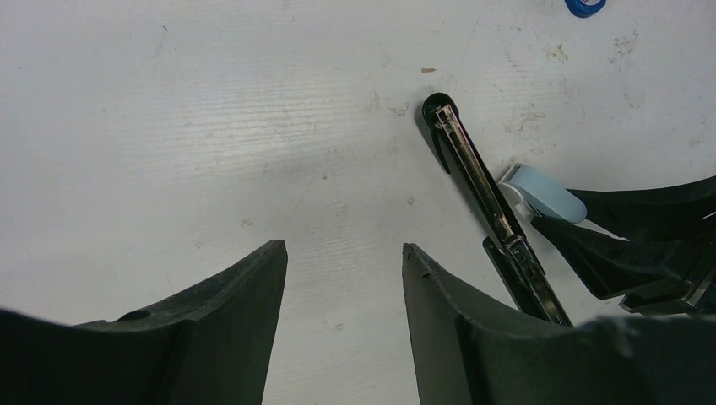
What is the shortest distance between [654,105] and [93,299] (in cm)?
52.6

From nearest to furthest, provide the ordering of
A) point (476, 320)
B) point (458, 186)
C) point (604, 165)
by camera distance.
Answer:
point (476, 320) < point (458, 186) < point (604, 165)

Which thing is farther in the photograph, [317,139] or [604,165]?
[604,165]

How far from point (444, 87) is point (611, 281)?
0.197 metres

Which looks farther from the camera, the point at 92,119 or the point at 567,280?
the point at 567,280

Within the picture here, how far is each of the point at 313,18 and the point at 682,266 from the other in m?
0.293

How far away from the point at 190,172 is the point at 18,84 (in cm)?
12.5

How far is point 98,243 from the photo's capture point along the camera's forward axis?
10.81 inches

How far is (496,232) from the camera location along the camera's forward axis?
309 millimetres

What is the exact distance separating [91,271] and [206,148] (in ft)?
0.421

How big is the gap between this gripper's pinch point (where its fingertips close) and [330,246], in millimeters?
161

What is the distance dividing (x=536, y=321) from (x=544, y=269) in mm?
315

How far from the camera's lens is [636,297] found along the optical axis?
26.0 cm

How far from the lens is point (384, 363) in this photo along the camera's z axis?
13.14 inches

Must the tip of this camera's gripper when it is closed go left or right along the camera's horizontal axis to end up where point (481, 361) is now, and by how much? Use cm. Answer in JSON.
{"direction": "right", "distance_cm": 2.4}

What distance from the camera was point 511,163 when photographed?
329 millimetres

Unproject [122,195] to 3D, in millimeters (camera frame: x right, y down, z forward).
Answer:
(-176, -9, 273)

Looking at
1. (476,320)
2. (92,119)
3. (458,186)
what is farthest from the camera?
(458,186)

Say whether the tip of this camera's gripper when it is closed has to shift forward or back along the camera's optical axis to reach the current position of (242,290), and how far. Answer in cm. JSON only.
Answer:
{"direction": "back", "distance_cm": 5.7}

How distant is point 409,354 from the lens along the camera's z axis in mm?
337

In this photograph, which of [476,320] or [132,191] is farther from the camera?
[132,191]

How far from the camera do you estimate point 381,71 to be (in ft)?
0.971

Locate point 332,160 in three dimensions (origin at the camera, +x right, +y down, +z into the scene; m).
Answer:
(-0.019, -0.038, 0.299)

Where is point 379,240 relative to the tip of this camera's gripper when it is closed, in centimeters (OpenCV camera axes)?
(2.6, 1.2, 16.7)

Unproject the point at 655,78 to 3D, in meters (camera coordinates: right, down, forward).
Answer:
(0.287, -0.123, 0.345)

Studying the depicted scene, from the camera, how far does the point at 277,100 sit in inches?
11.19

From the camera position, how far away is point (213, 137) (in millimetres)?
279
